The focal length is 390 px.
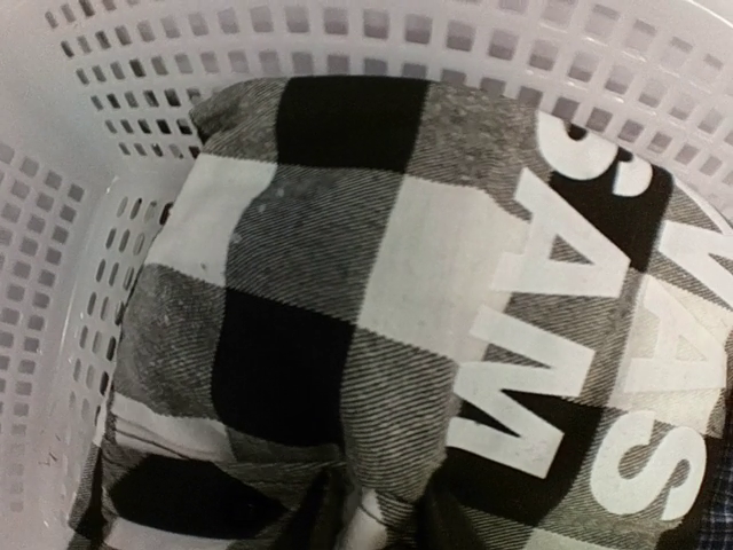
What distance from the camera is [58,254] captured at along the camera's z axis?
0.135 metres

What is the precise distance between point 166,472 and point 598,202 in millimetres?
134

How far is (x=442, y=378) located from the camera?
8.0cm

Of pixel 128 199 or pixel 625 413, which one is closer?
pixel 625 413

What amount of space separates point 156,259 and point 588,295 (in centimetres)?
11.2

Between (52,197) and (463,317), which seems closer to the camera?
(463,317)

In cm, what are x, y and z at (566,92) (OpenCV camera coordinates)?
(4.9, -5.0, 8.3)

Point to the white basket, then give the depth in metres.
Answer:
[69, 264], 0.140 metres

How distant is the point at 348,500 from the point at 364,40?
0.366 feet

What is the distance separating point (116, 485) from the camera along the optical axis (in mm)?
87

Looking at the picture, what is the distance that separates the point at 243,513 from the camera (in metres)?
0.085

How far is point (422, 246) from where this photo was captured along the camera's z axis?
8.5cm

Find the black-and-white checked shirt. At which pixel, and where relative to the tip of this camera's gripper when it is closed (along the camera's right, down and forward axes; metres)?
[345,264], offset (-0.008, -0.058, -0.008)

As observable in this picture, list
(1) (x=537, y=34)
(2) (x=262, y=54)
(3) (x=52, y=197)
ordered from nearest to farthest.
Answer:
(1) (x=537, y=34), (2) (x=262, y=54), (3) (x=52, y=197)

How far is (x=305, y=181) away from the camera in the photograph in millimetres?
91

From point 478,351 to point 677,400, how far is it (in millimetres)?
59

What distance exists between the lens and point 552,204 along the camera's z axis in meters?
0.085

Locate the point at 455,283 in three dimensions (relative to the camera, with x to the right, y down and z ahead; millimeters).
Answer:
(17, -1, 84)

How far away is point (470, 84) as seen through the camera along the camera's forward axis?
0.090m
